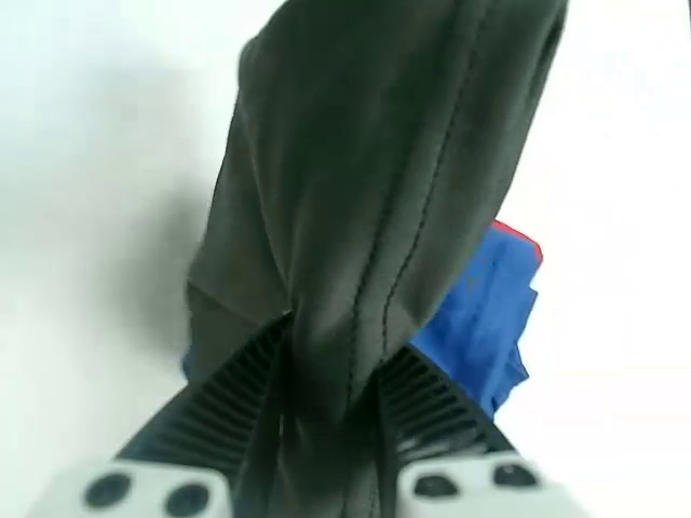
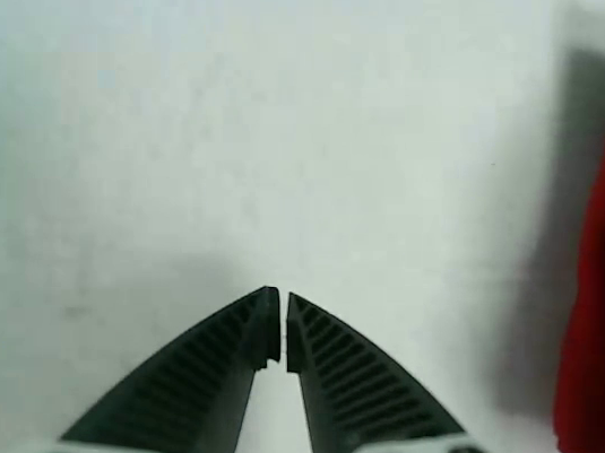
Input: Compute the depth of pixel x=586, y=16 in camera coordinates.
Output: 0.169 metres
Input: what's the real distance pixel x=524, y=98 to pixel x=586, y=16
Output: 0.037 metres
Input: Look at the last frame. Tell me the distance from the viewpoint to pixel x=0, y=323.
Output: 0.145 metres
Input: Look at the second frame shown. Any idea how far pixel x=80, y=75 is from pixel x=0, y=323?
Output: 0.078 metres
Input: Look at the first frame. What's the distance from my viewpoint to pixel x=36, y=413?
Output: 0.268 metres
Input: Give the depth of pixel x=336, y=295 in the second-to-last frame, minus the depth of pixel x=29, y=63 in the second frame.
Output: -0.059 metres
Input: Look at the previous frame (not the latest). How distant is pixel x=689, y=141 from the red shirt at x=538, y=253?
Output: 0.206 metres
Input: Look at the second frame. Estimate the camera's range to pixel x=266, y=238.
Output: 0.153 metres
